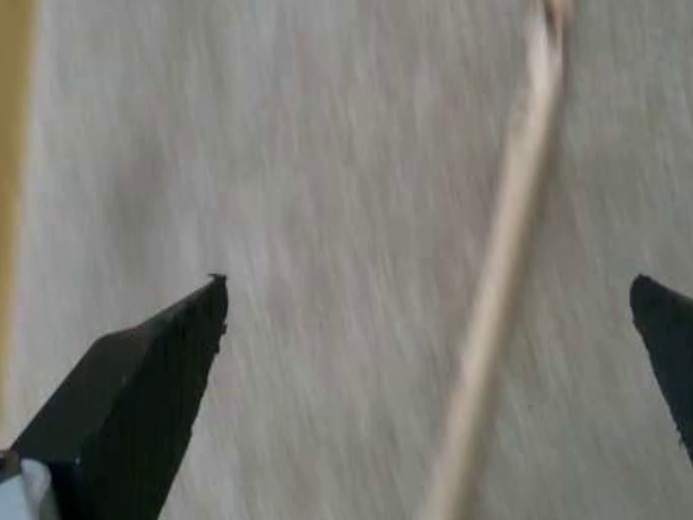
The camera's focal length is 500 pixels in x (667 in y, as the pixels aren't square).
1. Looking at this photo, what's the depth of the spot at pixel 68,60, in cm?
I'd say 55 cm.
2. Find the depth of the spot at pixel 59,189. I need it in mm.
555 mm from the camera.
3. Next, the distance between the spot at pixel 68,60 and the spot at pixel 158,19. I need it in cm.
I'd say 15 cm.
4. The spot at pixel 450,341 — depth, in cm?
Depth: 27 cm.
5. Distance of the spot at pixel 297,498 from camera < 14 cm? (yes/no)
No
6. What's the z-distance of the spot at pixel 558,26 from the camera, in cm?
The camera is 25 cm from the spot at pixel 558,26.
